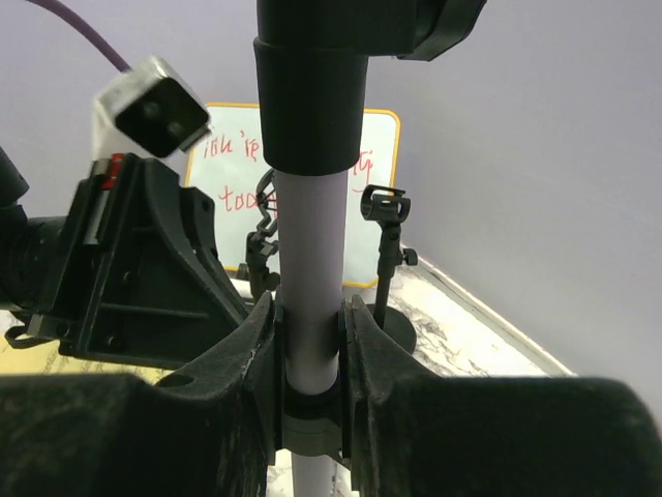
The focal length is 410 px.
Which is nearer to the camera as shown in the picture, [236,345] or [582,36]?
[236,345]

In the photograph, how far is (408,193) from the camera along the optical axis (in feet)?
2.395

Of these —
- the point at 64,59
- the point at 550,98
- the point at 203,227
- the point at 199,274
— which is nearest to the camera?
the point at 199,274

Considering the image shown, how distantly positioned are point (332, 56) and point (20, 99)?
2.247 ft

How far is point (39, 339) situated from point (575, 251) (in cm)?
53.1

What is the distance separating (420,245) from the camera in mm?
747

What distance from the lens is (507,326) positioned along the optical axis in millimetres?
608

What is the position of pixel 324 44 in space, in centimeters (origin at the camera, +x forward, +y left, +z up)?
(7.5, 0.2, 3.8)

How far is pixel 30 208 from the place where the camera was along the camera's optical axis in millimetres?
637

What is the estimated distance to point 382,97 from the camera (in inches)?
28.15

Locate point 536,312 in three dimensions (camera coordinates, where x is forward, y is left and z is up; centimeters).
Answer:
(57.1, -28.7, -8.6)

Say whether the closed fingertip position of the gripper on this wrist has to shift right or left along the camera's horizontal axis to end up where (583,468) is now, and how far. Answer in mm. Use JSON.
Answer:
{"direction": "right", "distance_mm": 24}

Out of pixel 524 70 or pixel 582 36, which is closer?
pixel 582 36

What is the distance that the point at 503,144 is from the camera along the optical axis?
53.3cm

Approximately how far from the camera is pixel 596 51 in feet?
1.327

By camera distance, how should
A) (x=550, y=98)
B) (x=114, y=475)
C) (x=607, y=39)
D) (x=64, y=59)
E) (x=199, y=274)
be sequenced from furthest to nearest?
(x=64, y=59) → (x=550, y=98) → (x=607, y=39) → (x=199, y=274) → (x=114, y=475)

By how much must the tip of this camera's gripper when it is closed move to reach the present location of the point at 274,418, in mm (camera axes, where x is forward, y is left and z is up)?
(-34, 11, -28)

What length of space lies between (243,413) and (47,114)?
69.6 cm

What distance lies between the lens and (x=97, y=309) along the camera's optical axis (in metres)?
0.178

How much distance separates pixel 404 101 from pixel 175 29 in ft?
1.256

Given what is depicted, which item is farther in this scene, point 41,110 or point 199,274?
point 41,110

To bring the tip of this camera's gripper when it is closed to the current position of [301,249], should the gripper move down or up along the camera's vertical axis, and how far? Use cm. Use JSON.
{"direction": "up", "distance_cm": 2.0}

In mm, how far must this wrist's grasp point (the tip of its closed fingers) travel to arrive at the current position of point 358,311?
32

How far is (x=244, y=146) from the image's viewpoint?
67.5cm

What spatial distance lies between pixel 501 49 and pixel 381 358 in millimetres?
529

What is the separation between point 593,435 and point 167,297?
0.608 ft

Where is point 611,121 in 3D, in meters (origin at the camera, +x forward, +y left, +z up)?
(0.411, -0.285, 0.133)
